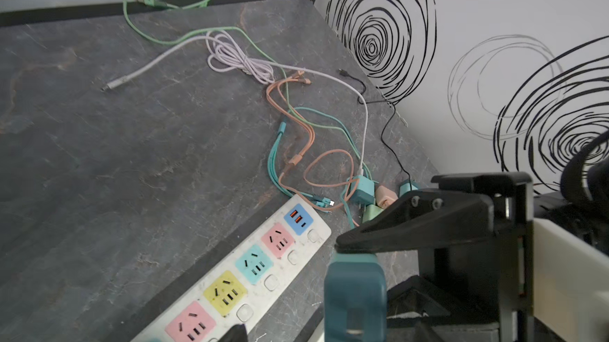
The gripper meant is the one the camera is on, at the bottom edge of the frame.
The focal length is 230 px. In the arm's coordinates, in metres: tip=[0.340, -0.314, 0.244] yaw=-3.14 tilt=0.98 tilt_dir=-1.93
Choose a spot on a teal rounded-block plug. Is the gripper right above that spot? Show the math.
Teal rounded-block plug: at (355, 306)
Going straight down, the gripper lands at: (326, 335)
Error right in the image: about 0.009 m
Error up in the image: about 0.010 m
Image right, in the arm's axes = (cos(yaw), sin(yaw)) = (cos(-3.14), sin(-3.14)) = (-1.000, -0.002)
Image up, in the arm's axes = (-sin(yaw), cos(yaw)) = (0.002, -1.000)
Move = error right * image right + error up * image up = 0.009 * (-1.000, -0.002) + 0.010 * (0.002, -1.000) = (-0.009, -0.010) m
New position = tip + move = (0.340, -0.314) + (-0.009, -0.010) = (0.331, -0.324) m
Distance to move = sqrt((-0.009)^2 + (-0.010)^2) = 0.013 m
Lined up (within 0.02 m)? 0.013 < 0.02, so yes
